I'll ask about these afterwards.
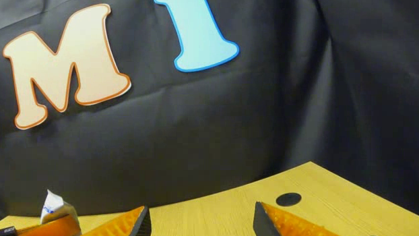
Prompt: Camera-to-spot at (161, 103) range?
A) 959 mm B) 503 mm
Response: B)

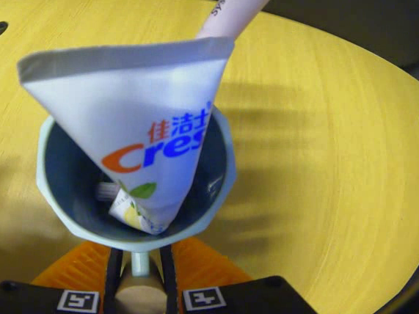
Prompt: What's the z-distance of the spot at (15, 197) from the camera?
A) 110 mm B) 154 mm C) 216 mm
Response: B)

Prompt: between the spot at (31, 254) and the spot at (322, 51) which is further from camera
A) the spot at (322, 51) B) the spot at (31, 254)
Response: A)

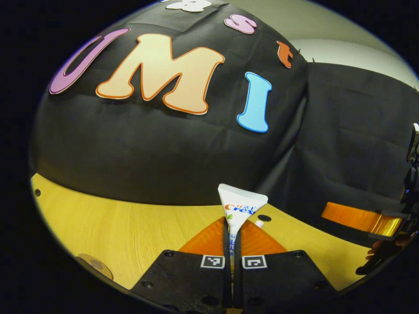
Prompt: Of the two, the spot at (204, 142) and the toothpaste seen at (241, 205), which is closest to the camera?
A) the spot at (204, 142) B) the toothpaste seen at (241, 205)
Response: B)

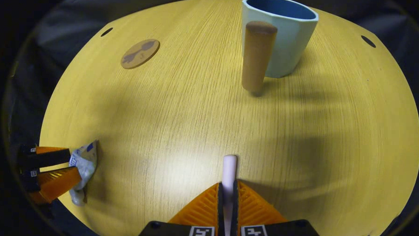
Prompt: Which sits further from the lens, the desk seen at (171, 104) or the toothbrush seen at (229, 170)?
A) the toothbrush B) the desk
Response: B)

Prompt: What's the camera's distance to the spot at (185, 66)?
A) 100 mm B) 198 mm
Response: B)

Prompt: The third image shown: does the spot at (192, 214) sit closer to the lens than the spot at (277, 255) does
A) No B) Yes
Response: A)

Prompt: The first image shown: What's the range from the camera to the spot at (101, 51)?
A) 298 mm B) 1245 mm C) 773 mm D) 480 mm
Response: D)

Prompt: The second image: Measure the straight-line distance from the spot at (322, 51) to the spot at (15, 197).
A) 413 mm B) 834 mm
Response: A)

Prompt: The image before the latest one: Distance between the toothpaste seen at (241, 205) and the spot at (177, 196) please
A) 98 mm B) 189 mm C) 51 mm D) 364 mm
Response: D)

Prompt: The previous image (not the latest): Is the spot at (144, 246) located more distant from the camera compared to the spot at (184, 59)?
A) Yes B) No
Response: B)

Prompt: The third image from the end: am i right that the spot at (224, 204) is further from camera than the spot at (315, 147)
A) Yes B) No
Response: B)

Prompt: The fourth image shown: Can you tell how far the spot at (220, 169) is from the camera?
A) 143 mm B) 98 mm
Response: A)

